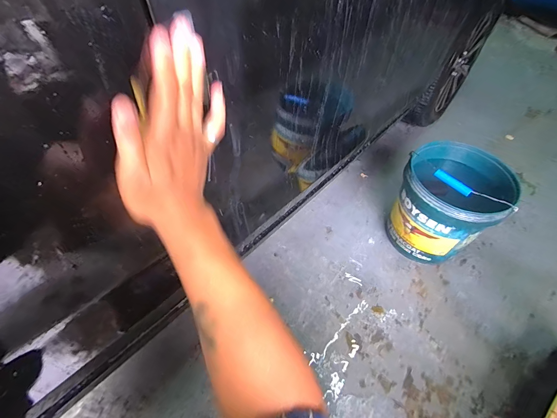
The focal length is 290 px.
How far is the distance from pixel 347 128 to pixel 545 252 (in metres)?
0.94

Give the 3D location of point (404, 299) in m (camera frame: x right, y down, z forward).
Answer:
(0.408, 0.291, 0.946)

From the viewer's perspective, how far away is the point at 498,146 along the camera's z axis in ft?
5.20

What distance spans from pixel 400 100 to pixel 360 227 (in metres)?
0.47

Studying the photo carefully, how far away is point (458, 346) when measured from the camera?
2.848 feet

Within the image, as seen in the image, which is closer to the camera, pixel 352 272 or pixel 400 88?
pixel 400 88

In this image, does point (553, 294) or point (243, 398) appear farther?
point (553, 294)

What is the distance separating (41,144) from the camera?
0.23 meters

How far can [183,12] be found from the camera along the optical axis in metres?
0.26

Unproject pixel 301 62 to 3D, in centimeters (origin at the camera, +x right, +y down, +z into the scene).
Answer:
(3.3, -21.4, 42.8)

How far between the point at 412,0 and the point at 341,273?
77.1 cm

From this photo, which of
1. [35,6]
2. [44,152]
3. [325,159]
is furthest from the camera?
[325,159]

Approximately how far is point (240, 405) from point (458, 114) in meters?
2.02

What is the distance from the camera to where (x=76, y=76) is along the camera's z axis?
0.23m

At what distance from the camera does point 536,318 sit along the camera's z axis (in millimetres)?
914

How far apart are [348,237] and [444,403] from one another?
552 millimetres

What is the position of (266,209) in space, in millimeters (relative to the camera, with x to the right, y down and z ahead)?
(-24, 0, 601)

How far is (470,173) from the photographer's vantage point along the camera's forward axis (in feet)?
3.20

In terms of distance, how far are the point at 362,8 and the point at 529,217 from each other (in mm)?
1189

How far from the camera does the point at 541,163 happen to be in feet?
4.79

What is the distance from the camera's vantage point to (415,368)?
0.82 meters

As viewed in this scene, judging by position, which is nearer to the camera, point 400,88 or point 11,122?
point 11,122

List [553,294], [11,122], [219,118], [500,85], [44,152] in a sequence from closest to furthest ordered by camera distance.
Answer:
[11,122]
[44,152]
[219,118]
[553,294]
[500,85]
